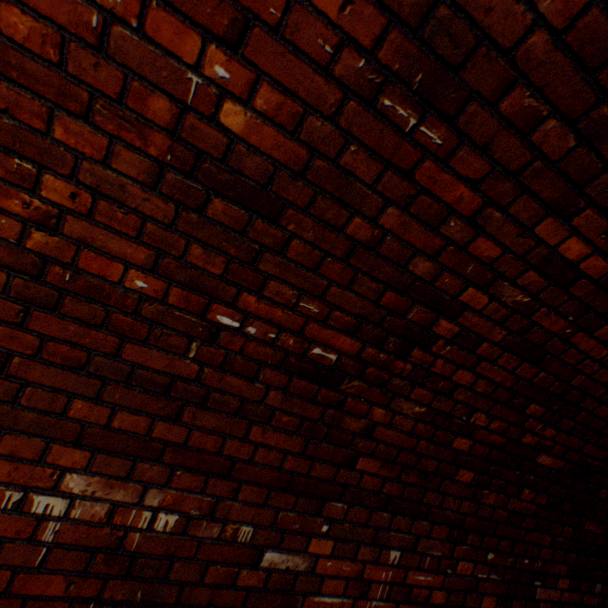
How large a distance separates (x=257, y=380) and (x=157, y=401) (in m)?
0.42

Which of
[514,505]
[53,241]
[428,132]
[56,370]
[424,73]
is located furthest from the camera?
[514,505]

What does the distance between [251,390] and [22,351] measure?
85 centimetres

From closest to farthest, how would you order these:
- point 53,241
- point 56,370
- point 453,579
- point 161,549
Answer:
1. point 53,241
2. point 56,370
3. point 161,549
4. point 453,579

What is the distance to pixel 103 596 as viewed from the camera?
122 centimetres

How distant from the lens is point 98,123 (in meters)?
0.90

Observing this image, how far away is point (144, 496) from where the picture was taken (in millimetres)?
1275

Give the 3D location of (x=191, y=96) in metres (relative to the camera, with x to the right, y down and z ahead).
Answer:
(-0.33, -0.60, 0.88)

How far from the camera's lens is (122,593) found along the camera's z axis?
125 centimetres

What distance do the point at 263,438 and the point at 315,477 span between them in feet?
1.22

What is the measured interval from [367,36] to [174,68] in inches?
20.9

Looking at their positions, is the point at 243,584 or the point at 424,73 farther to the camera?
the point at 243,584

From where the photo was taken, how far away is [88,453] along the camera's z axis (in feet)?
3.93

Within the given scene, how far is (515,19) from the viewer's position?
0.77 meters

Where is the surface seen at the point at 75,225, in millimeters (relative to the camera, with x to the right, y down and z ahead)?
(-763, -262, 1016)

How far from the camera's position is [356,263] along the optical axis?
1.22 m

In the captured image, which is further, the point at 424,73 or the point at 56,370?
the point at 56,370

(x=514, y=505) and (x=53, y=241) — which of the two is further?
(x=514, y=505)

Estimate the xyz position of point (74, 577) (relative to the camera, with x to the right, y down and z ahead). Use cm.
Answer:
(-90, 107, 119)

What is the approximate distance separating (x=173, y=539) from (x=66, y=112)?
5.38 ft

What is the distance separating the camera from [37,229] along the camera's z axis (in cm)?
100

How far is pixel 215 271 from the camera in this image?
3.79 ft

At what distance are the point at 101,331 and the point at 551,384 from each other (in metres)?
2.27
